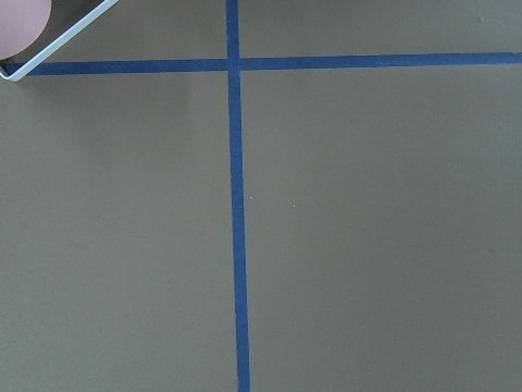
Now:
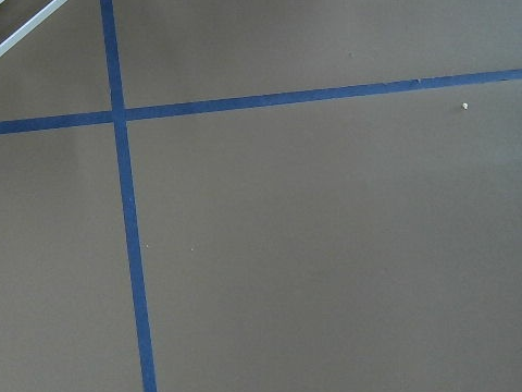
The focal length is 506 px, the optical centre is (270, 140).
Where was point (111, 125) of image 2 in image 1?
[225, 74]
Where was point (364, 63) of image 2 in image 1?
[494, 29]
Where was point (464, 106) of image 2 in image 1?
out of view
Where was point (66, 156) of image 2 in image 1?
[180, 100]
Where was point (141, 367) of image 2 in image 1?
[236, 313]
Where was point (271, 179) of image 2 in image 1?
[380, 143]
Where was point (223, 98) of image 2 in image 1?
[339, 55]
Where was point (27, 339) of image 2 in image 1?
[132, 272]
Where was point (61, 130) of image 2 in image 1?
[177, 74]
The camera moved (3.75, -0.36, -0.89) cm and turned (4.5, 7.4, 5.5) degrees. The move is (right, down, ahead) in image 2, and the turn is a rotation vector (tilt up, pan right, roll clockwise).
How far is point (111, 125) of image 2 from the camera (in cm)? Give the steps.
Match in image 1: (225, 74)
Lens distortion: small
Without the rotation = (225, 74) rotated by (-4.5, -7.4, -5.5) degrees = (154, 121)
Parallax in x = 154 - 111 = 43 px
Pixels from centre = 154 - 270 = -116 px
Depth = (focal length * move right - pixels from centre * move ahead) / parallax = (506 * 3.75 - (-116) * (-0.89)) / 43 = (1897.5 - 103.24) / 43 = 1794.26 / 43 = 41.7 cm
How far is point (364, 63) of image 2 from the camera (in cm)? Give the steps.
Match in image 1: (494, 29)
Lens distortion: small
Without the rotation = (494, 29) rotated by (-4.5, -7.4, -5.5) degrees = (408, 57)
Parallax in x = 408 - 364 = 44 px
Pixels from centre = 408 - 270 = 138 px
Depth = (focal length * move right - pixels from centre * move ahead) / parallax = (506 * 3.75 - 138 * (-0.89)) / 44 = (1897.5 - (-122.82)) / 44 = 2020.32 / 44 = 45.9 cm
